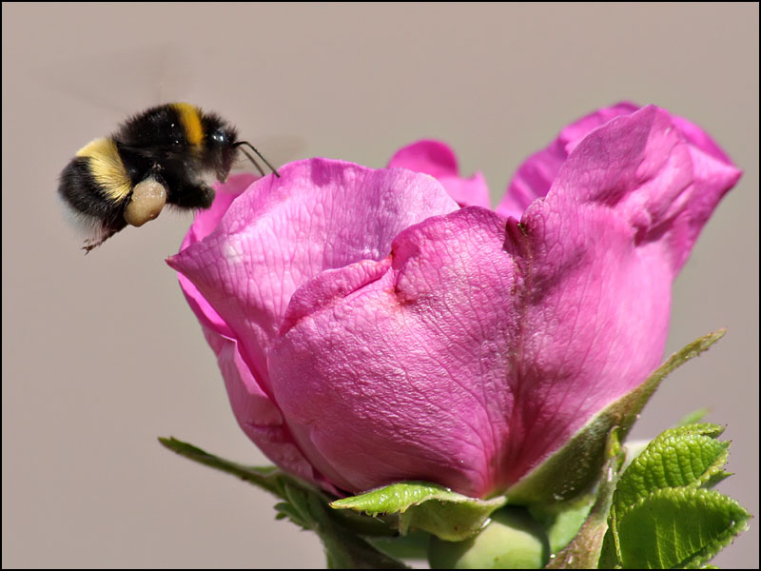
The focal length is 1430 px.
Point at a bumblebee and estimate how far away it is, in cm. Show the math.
Position in the image: (151, 167)
Edges: (68, 204), (237, 133)
Apparent span = √((237 − 68)² + (204 − 133)²) = 183 px
Real span ≈ 1.6 cm
Distance from the camera = focal length × real span / apparent span = 1430 × 1.6 / 183 = 12.5 cm
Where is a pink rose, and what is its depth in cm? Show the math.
Position in the image: (449, 299)
Edges: (221, 365), (739, 175)
Apparent span = √((739 − 221)² + (365 − 175)²) = 552 px
Real span ≈ 4.0 cm
Distance from the camera = focal length × real span / apparent span = 1430 × 4.0 / 552 = 10.4 cm
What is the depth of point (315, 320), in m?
0.100
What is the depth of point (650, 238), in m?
0.112
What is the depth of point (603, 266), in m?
0.105
